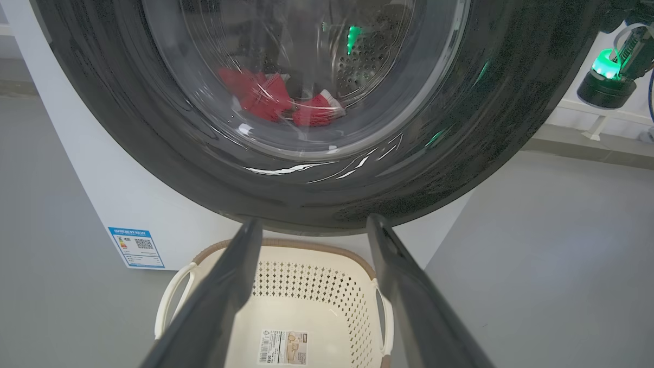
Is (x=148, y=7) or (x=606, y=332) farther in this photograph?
(x=606, y=332)

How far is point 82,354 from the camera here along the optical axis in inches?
14.24

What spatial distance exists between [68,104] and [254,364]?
418mm

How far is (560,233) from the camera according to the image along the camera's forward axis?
74.1 centimetres

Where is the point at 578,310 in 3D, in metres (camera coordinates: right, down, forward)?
(0.536, 0.269, 0.543)

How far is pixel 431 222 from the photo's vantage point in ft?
1.409

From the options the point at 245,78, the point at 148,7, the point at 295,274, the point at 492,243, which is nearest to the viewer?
the point at 148,7

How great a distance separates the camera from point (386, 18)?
28.0 centimetres

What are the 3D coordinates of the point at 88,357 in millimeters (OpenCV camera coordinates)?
(-349, 255, 360)

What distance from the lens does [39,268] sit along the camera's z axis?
446mm

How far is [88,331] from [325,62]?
1.761ft

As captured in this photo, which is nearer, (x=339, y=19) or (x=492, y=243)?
(x=339, y=19)

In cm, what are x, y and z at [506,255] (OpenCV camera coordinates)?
(44.1, 17.6, 64.5)

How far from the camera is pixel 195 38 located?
0.291 meters

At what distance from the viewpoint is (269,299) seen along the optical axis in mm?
471

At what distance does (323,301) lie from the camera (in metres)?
0.474

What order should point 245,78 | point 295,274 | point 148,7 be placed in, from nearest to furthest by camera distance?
point 148,7, point 245,78, point 295,274

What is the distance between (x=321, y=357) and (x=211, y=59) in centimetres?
45.5

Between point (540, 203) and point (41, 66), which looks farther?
point (540, 203)

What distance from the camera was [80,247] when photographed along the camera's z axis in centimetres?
49.3

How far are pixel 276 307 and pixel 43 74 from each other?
44.7 centimetres

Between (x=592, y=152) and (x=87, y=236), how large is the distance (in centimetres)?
184.1

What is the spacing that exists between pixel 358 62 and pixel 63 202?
0.712 metres
